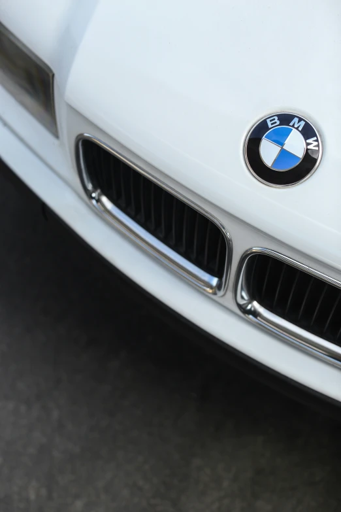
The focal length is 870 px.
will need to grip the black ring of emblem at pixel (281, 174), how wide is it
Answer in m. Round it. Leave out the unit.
0.08
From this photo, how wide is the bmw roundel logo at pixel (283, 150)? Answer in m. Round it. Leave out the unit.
0.08
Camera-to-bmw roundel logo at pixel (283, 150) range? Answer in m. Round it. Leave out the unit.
0.92
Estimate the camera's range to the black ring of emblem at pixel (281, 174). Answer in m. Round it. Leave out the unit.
0.91
